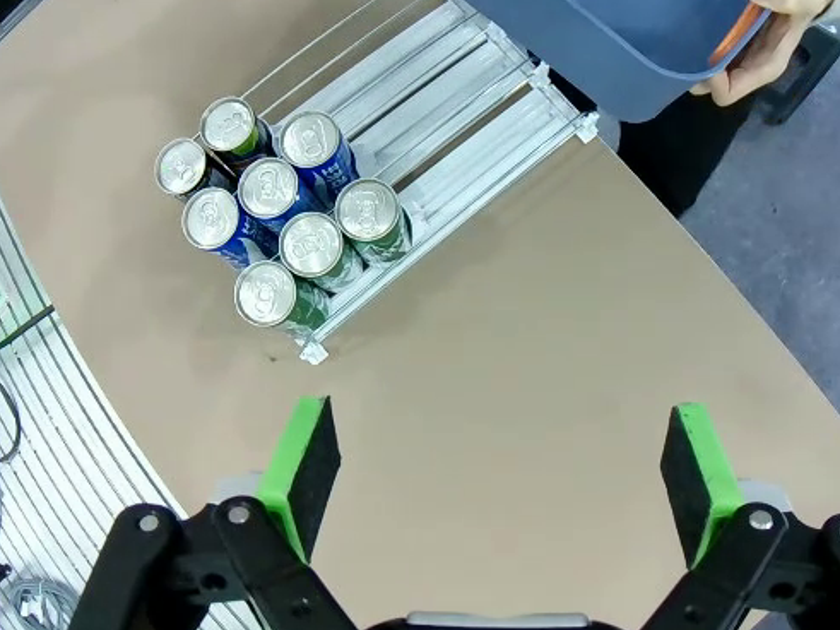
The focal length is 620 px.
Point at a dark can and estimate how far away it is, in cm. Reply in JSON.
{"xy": [313, 142], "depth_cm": 49.0}
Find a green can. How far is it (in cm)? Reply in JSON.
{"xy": [372, 214], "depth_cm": 47.9}
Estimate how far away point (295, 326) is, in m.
0.513
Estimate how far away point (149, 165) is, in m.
0.623
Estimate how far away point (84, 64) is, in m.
0.646
